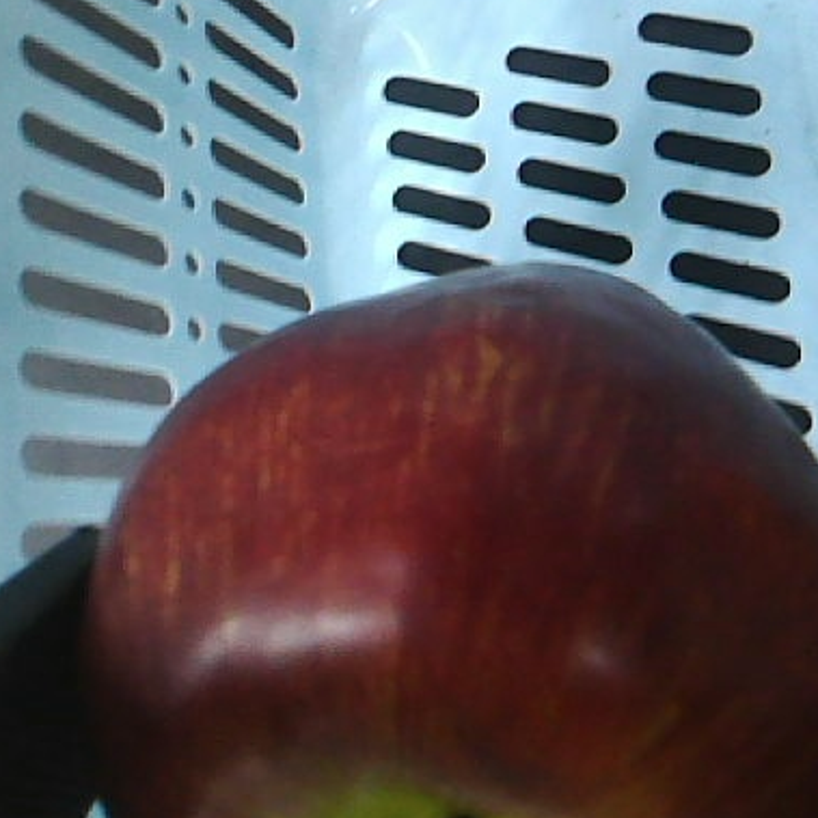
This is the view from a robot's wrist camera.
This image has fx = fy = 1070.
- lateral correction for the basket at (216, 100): left
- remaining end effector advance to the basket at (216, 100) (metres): 0.173
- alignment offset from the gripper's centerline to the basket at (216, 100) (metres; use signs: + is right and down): (-0.067, -0.033)
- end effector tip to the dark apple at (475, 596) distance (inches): 1.7
